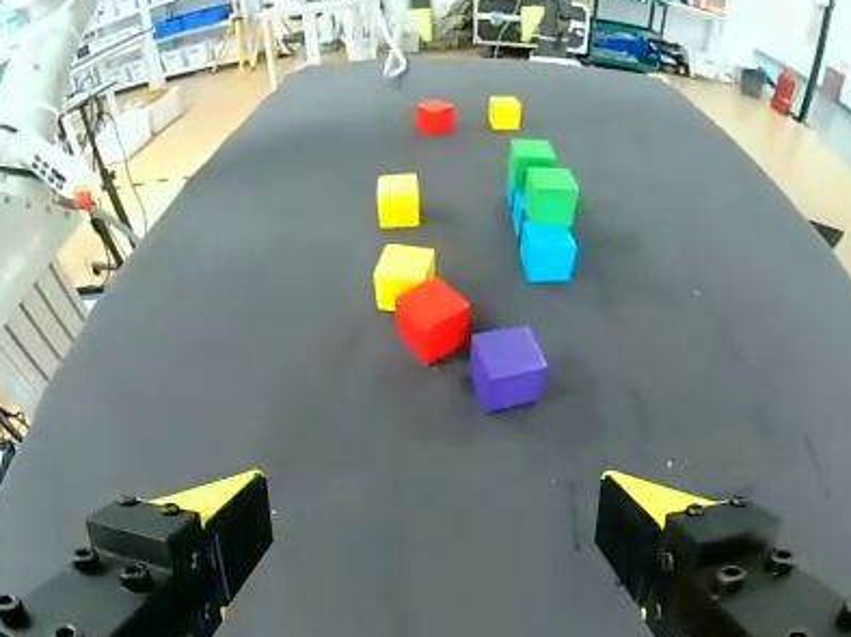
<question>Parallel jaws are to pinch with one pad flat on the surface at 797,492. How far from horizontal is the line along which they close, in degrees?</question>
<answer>90 degrees</answer>
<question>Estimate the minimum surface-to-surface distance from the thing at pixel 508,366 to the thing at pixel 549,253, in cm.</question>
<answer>7.2 cm</answer>
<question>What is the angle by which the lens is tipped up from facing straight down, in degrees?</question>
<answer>44 degrees</answer>
